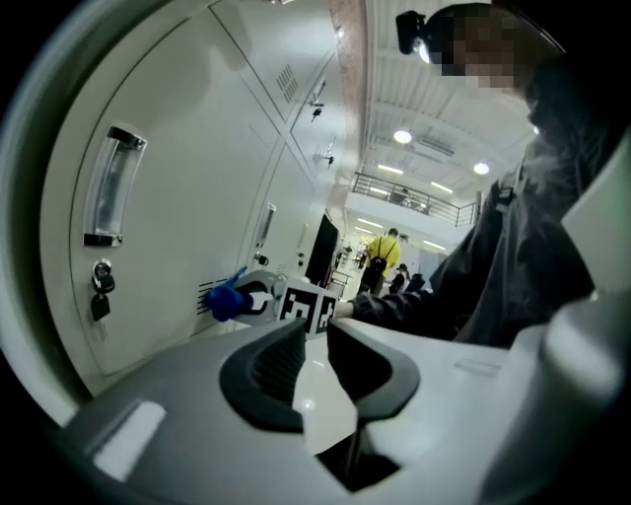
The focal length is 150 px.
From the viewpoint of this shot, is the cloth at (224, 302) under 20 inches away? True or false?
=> True
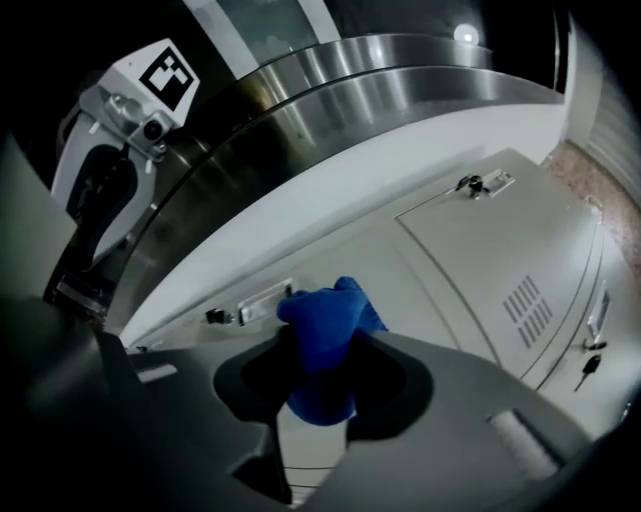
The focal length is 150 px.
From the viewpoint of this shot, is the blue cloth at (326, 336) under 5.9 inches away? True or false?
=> True
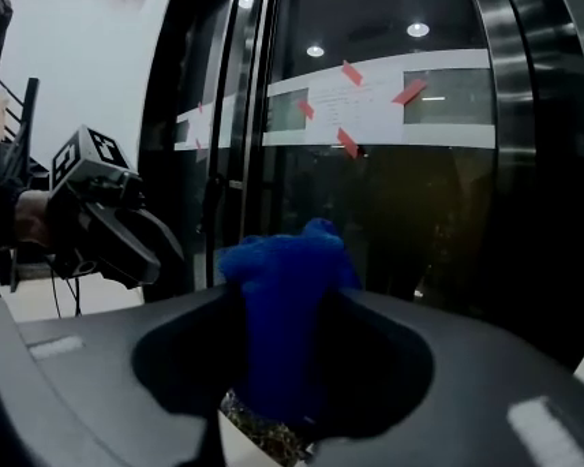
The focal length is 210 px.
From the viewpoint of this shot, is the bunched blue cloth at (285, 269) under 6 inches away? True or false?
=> True
